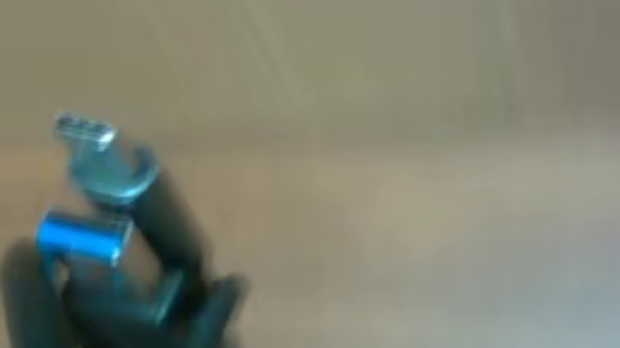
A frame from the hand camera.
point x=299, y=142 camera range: 25in
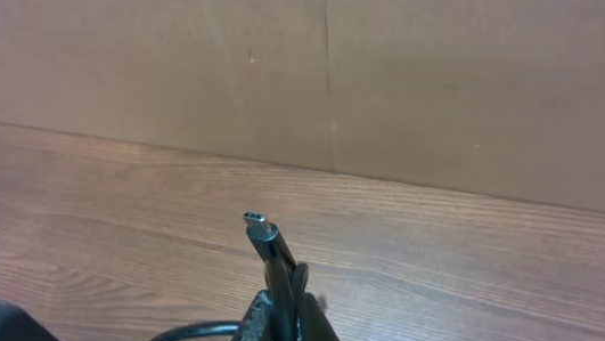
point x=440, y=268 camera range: 20in
